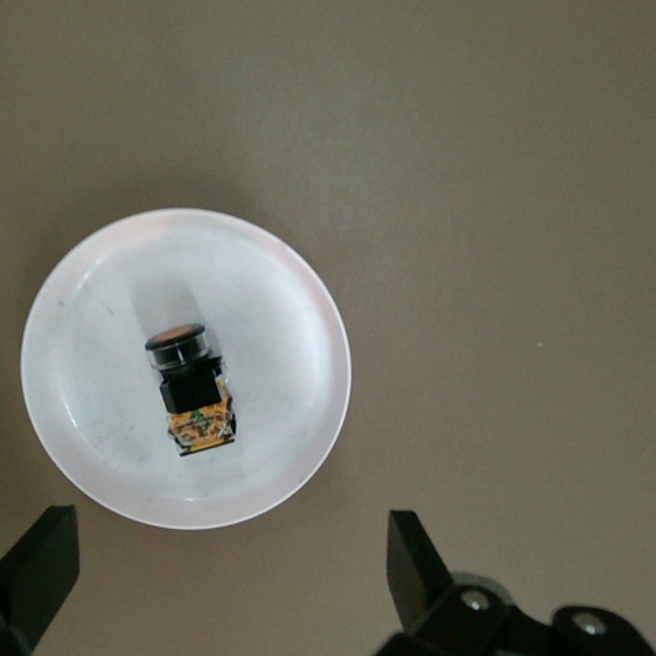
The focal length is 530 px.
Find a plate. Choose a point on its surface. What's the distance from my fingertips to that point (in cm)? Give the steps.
Where the fingertips would meet: at (237, 522), depth: about 16.4 cm
Plate: at (157, 269), depth: about 30.0 cm
Forward = object depth - fingertip depth = 30.0 - 16.4 = 13.6 cm
Right of the fingertips: about -5.4 cm
Down from the fingertips: about -9.4 cm
Total distance = sqrt(forward^2 + right^2 + down^2) = sqrt(13.6^2 + (-5.4)^2 + (-9.4)^2) = 17.4 cm
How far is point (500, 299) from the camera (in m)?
0.308
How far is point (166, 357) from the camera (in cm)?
28.0
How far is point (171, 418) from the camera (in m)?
0.290
